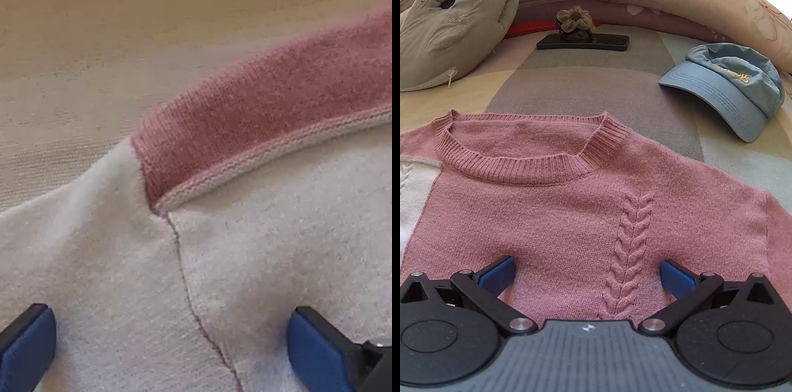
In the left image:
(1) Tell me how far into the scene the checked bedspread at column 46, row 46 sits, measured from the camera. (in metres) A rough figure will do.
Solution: 0.22 m
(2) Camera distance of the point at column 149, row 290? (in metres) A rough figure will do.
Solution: 0.16 m
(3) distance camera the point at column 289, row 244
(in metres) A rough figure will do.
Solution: 0.17 m
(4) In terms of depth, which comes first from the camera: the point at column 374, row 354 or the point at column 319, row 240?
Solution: the point at column 374, row 354
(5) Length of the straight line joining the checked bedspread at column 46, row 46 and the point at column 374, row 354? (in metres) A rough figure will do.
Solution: 0.18 m
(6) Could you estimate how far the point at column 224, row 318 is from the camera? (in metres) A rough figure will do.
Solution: 0.16 m
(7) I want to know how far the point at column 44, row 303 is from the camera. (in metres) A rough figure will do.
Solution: 0.16 m
